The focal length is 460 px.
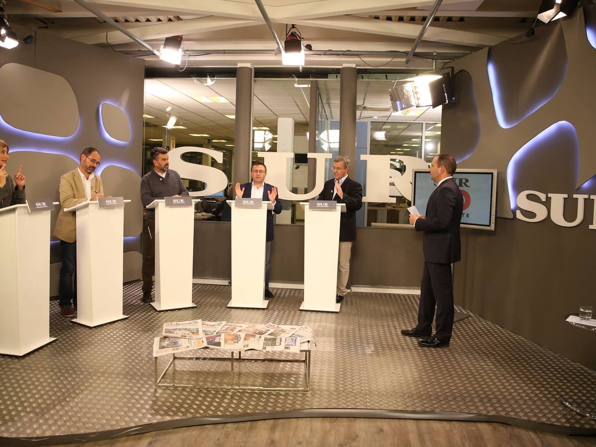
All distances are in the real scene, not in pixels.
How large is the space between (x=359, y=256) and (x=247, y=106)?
2590 mm

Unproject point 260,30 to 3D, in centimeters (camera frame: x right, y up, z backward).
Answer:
(-50, 256, -610)

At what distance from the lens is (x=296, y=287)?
6316 millimetres

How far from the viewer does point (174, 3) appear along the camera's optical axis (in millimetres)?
4779

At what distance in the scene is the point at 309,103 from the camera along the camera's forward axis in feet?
21.5

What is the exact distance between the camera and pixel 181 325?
333cm

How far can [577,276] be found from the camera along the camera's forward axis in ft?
12.2

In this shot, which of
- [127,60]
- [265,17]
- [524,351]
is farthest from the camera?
[127,60]

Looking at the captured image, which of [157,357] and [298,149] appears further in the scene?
[298,149]

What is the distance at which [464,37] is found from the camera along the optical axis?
5506 mm

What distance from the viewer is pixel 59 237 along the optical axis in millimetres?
4686

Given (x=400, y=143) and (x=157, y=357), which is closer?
(x=157, y=357)

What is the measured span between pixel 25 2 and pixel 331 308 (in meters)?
4.73

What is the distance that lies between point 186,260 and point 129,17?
10.0 feet

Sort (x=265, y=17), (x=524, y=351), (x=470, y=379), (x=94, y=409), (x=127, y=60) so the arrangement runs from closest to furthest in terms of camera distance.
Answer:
(x=94, y=409) → (x=470, y=379) → (x=524, y=351) → (x=265, y=17) → (x=127, y=60)

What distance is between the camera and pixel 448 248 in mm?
3899

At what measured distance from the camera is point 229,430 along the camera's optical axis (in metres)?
2.62

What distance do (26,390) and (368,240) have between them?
14.2 ft

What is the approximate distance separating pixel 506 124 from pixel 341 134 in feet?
7.18

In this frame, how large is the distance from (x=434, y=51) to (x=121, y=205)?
419 centimetres

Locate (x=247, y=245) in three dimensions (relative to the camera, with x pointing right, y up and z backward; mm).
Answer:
(-538, -228, -4880)

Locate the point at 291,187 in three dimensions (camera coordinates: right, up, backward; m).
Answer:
(-0.09, 0.50, -6.40)

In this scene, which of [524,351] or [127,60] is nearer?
[524,351]
